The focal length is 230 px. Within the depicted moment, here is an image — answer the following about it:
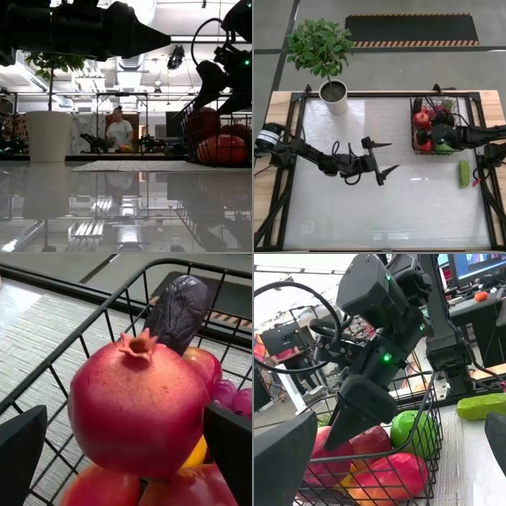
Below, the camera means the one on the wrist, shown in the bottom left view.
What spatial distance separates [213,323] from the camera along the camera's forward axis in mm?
301

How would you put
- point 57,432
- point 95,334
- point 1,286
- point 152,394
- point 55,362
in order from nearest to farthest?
point 152,394
point 57,432
point 55,362
point 95,334
point 1,286

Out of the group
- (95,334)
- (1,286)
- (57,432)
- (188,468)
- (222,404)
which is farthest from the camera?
(1,286)

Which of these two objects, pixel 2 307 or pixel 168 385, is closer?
pixel 168 385

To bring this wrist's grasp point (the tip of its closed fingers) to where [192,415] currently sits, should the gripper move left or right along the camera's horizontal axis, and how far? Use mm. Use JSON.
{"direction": "right", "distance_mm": 29}

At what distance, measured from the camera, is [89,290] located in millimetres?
361

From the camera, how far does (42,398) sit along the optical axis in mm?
253

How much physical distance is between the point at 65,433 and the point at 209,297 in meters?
0.178

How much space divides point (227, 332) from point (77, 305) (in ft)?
0.731

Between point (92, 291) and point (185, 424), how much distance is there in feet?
1.022

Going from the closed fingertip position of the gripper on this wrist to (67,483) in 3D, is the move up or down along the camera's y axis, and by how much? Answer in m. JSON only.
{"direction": "down", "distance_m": 0.074}

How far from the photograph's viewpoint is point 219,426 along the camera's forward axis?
0.098m

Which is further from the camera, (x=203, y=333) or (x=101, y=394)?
(x=203, y=333)

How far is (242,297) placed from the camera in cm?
174.1

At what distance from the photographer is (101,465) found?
0.399ft

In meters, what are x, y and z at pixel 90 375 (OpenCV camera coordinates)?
(-0.018, -0.002, 0.111)

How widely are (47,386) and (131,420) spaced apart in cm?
18.8

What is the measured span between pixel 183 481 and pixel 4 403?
0.326 ft

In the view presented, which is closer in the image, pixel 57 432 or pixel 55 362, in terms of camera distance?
pixel 57 432

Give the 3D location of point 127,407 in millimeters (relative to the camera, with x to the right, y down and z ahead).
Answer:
(1, 12, 102)

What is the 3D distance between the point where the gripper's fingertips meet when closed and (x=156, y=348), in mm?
37

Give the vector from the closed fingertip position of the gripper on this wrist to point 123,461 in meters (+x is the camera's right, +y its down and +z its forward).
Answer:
(-0.003, 0.022, 0.002)

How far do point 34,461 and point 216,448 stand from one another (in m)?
0.076

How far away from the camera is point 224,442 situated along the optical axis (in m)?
0.095

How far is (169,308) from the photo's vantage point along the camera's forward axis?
0.175 metres

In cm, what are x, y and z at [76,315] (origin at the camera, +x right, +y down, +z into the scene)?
(-7.6, -10.0, 34.5)

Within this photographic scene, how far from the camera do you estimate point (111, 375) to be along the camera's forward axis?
107 millimetres
